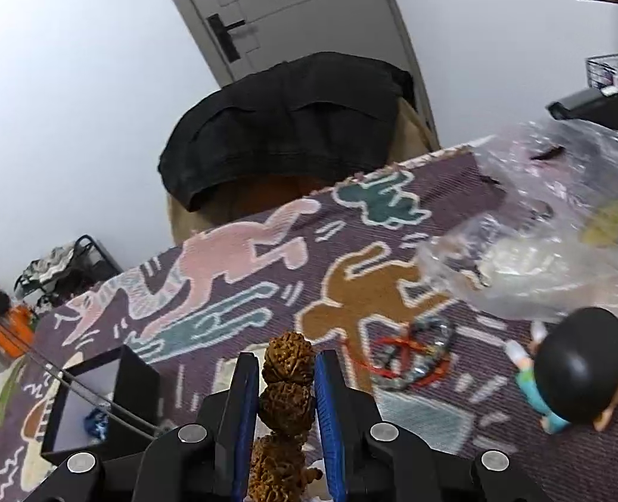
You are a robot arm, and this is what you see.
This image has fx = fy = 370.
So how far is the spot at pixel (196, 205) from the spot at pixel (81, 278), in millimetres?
1529 mm.
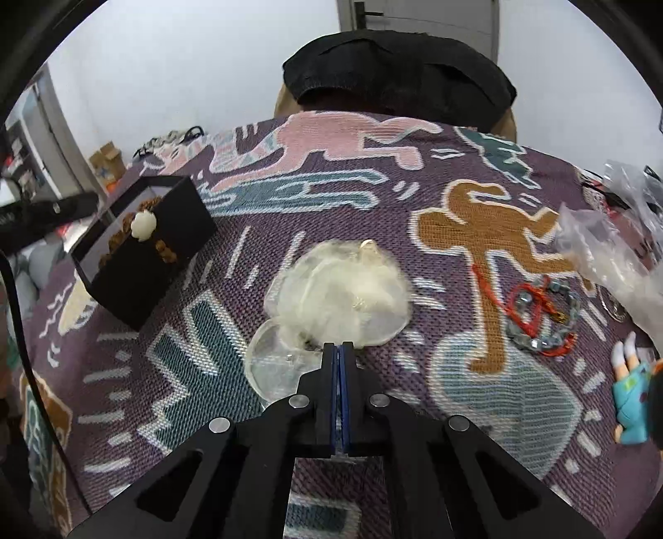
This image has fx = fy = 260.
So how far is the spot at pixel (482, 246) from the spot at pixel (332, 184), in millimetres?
143 mm.
